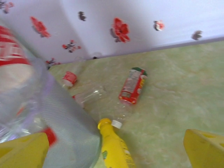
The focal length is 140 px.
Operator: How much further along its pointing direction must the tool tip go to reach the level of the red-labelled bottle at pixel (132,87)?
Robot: Counting only the direction the gripper points, the red-labelled bottle at pixel (132,87) is ahead of the jaw tips by 32 centimetres.
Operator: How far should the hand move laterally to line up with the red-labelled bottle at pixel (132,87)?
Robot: Measured left/right from the fingertips, the red-labelled bottle at pixel (132,87) sits 6 centimetres right.
